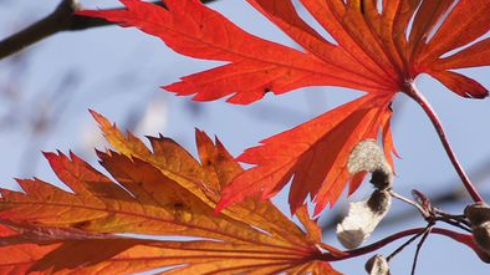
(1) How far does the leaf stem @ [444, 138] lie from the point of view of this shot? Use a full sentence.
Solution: The leaf stem @ [444, 138] sits 366 mm from the camera.
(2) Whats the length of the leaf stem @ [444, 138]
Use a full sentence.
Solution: Measured end to end, the leaf stem @ [444, 138] is approximately 34 mm.
